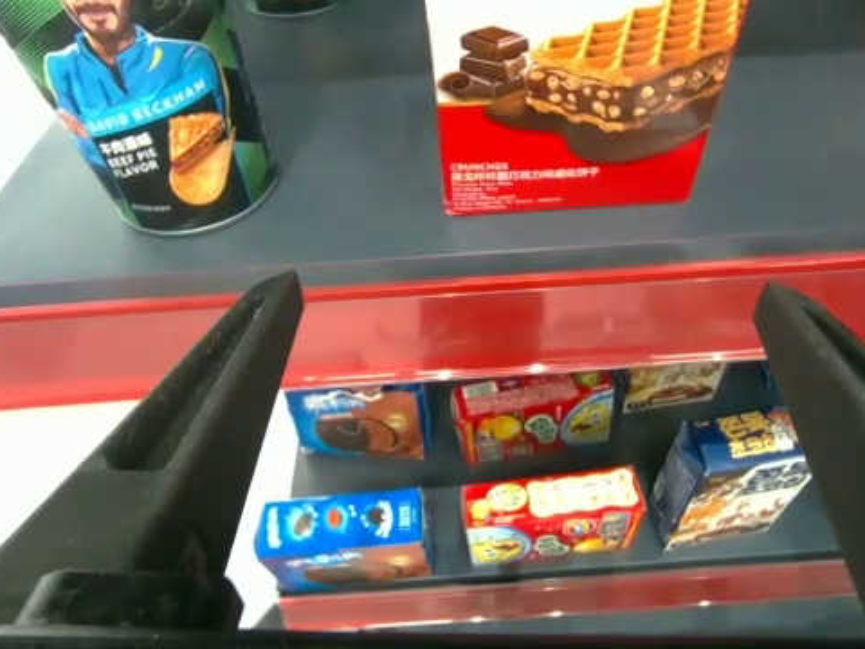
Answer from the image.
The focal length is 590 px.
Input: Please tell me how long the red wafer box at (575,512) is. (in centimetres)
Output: 14.7 centimetres
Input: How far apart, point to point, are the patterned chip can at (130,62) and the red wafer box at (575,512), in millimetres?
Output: 419 millimetres
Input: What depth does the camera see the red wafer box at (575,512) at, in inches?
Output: 18.9 inches
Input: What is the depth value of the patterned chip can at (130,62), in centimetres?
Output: 18.7 centimetres
